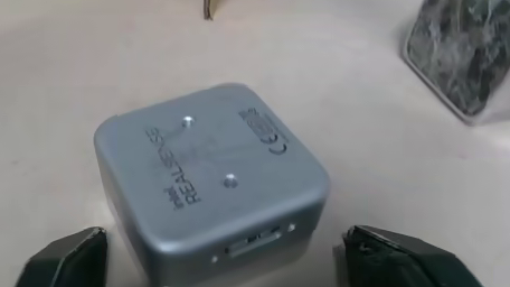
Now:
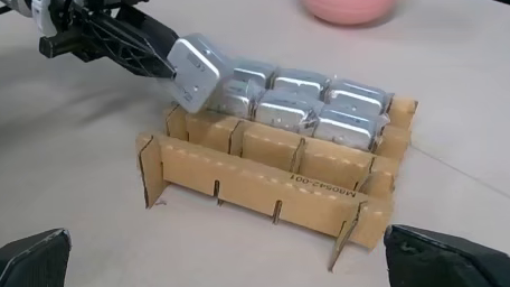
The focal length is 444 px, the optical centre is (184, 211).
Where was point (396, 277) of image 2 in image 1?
on the gripper
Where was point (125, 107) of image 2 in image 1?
out of view
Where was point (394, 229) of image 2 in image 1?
on the gripper
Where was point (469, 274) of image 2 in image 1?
on the gripper
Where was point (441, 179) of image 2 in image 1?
out of view
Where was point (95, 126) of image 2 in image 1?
out of view
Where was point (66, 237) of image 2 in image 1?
on the gripper
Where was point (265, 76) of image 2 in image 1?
out of view
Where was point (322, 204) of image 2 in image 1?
out of view
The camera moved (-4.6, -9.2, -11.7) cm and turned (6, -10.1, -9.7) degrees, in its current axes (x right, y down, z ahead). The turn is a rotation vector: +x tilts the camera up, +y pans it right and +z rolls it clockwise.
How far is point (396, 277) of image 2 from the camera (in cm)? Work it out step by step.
In image 1: it moves with the camera, so can't triangulate
Depth by eye ~ 9.4 cm
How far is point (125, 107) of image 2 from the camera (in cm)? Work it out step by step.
In image 1: out of view, so can't triangulate
Depth by eye ~ 41.5 cm
